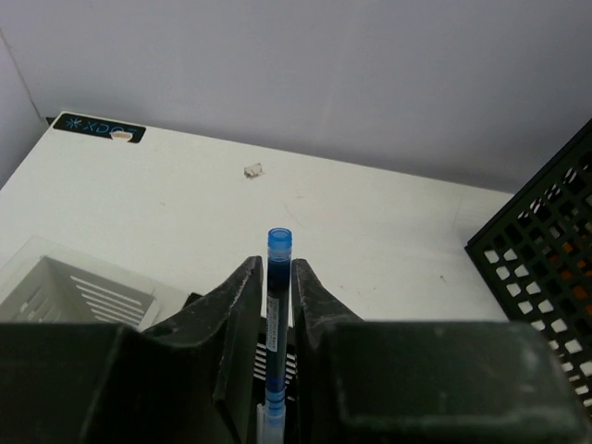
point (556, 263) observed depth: 0.344 m
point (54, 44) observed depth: 0.414 m
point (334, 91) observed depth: 0.447 m
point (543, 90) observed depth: 0.430 m
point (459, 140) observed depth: 0.495 m
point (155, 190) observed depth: 0.430 m
